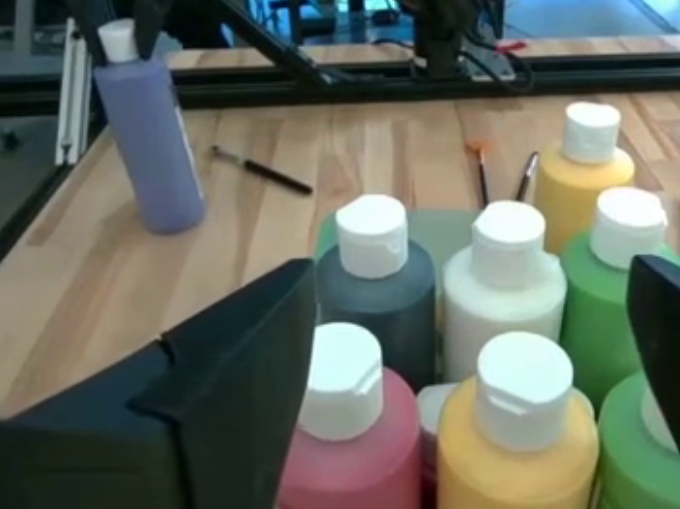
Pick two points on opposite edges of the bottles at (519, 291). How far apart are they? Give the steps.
True size ~ 4.7 cm
Opposite edges: (445, 291), (566, 291)
Apparent size = 566 - 445 = 121 px
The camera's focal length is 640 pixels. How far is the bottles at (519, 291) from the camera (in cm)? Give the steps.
Depth = focal length * true size / apparent size = 640 * 4.7 / 121 = 24.9 cm
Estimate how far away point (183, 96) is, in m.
0.691
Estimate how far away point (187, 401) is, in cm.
6.0
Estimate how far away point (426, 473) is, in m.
0.213
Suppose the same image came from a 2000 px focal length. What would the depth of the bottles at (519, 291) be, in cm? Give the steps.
Depth = focal length * true size / apparent size = 2000 * 4.7 / 121 = 77.7 cm
